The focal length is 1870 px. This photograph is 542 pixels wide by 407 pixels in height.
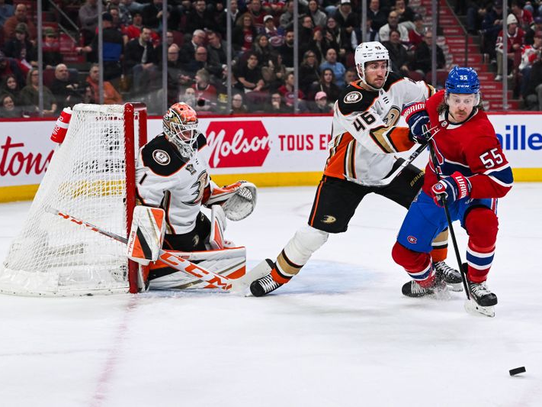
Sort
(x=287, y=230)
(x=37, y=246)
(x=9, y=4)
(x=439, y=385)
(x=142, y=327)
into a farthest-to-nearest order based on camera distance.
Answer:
(x=9, y=4), (x=287, y=230), (x=37, y=246), (x=142, y=327), (x=439, y=385)

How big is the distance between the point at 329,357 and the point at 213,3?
1218cm

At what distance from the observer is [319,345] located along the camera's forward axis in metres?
6.75

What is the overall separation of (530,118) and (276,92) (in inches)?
101

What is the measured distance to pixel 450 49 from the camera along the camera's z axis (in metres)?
19.5

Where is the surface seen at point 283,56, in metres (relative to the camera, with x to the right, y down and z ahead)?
(0.13, -1.47, 18.67)

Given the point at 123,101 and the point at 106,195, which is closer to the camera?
the point at 106,195

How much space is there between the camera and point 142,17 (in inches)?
708

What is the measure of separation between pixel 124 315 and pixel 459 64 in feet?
40.3

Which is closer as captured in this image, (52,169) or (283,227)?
(52,169)

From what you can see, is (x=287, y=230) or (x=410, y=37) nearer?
(x=287, y=230)

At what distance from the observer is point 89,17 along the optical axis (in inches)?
688

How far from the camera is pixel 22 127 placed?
623 inches

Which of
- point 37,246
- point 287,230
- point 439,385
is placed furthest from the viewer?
point 287,230

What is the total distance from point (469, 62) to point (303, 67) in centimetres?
199

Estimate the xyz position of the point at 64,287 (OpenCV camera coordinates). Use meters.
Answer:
(-0.93, 0.38, 8.41)

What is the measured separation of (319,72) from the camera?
62.1 ft

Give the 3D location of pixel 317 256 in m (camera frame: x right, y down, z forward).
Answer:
(0.26, 0.30, 10.64)

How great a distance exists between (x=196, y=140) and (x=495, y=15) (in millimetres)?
11484

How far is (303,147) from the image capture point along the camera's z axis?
18.6 m

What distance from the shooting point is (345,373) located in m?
6.02

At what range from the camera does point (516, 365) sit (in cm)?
621

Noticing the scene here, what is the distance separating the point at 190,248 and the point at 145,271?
1.35 feet
